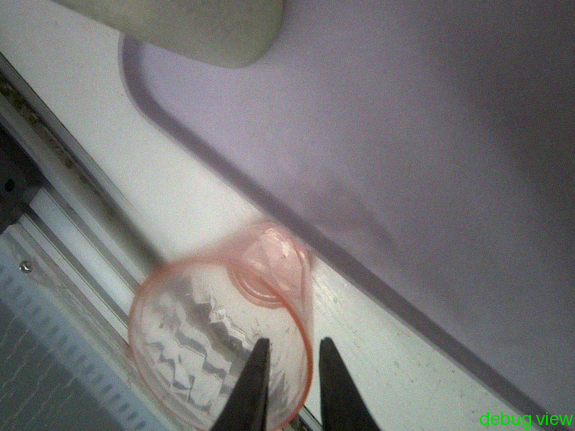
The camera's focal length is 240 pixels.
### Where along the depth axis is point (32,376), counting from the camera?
It's 236 millimetres away.

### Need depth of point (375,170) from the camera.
The camera is 135 millimetres from point (375,170).

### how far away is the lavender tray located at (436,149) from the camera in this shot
That's 126 millimetres.

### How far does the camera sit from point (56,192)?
About 191 millimetres.

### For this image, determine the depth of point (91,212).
It's about 188 millimetres away.

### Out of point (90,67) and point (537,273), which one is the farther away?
Point (90,67) is further away.

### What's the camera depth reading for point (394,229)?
141 millimetres, roughly.

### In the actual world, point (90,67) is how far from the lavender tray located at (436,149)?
217 millimetres or so.

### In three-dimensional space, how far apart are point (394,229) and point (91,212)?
approx 216 millimetres

